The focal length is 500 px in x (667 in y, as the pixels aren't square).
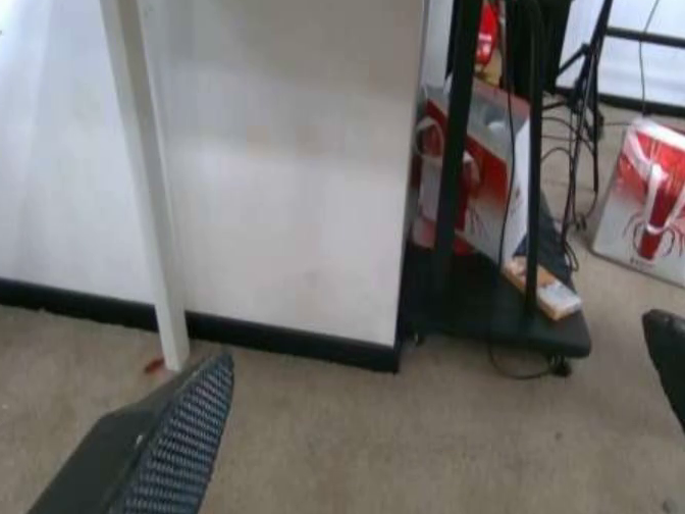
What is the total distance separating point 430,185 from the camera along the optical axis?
1.073 metres

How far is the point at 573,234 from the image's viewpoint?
58.66 inches

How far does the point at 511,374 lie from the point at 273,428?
0.493m

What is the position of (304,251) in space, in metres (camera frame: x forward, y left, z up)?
(0.937, 0.065, 0.005)

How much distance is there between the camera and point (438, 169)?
104.9 centimetres

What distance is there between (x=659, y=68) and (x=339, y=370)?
8.129 ft

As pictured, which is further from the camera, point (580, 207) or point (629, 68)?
point (629, 68)

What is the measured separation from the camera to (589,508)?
77.4 cm

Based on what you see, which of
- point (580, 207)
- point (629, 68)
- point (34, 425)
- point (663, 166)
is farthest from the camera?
point (629, 68)

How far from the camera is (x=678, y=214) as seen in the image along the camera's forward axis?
123.3 cm

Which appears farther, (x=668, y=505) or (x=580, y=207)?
(x=580, y=207)

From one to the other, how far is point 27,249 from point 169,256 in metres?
0.343

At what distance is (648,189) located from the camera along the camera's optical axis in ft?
4.140

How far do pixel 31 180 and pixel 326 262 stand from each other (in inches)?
21.92

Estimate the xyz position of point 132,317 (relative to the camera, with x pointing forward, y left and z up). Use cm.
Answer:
(105.8, 42.3, -9.6)

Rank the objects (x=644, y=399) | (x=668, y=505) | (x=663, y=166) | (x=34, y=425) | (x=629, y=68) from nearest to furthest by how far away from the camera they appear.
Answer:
(x=668, y=505), (x=34, y=425), (x=644, y=399), (x=663, y=166), (x=629, y=68)

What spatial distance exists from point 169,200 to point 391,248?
40.9cm

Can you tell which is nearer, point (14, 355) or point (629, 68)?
point (14, 355)

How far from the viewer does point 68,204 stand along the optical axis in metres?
0.991

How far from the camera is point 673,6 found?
7.958ft

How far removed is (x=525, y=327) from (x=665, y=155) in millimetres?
615

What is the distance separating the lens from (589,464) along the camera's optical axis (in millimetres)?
844

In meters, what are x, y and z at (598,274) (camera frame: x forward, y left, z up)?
(1.326, -0.723, -0.038)
